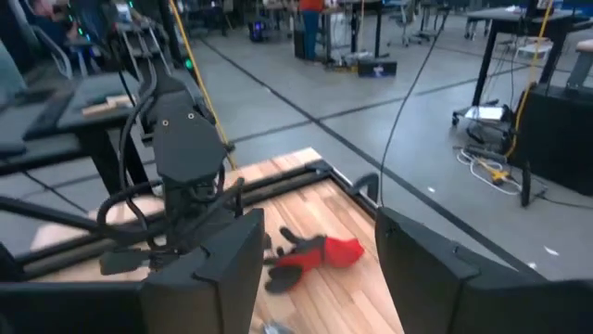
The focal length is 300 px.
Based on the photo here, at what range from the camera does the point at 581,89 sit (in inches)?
76.81

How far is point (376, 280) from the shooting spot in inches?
21.76

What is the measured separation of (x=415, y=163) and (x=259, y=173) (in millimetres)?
1961

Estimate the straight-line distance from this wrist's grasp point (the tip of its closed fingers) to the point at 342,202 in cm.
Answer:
65.1

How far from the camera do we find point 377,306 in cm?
50.9

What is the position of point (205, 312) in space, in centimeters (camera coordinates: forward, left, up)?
(5.2, 1.6, -2.5)

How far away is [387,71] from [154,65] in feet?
15.328

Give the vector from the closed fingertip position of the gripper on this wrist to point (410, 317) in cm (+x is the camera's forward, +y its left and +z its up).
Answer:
(-2.8, -2.1, -2.2)

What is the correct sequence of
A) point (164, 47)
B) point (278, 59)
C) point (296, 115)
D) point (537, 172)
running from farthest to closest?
point (278, 59) > point (296, 115) > point (537, 172) > point (164, 47)

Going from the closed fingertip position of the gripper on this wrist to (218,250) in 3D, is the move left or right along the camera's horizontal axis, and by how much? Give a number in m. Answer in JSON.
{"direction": "left", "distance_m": 0.029}

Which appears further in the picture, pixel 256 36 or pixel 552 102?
pixel 256 36

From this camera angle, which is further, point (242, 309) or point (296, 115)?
point (296, 115)

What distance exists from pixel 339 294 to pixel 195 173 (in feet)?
1.243

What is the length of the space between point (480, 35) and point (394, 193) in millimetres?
5994

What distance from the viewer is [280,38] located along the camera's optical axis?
7.424m

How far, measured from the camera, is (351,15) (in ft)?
16.040

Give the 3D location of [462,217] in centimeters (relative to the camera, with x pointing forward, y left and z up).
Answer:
(191.4, -108.3, -30.9)

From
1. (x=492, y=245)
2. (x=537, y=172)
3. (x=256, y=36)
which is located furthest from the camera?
(x=256, y=36)

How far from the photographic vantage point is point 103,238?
0.671 m

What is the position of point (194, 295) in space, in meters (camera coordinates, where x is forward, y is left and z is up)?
(0.048, 0.016, -0.020)

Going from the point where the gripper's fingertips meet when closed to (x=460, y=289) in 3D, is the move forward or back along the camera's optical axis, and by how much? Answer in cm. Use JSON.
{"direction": "back", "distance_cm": 4.8}

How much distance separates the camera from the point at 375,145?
9.212 ft

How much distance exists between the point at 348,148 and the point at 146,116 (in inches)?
100.46

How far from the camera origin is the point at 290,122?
11.144ft

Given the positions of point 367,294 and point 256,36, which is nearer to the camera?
point 367,294

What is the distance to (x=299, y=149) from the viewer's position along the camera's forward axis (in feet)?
9.339

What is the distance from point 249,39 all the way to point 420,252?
8.601 metres
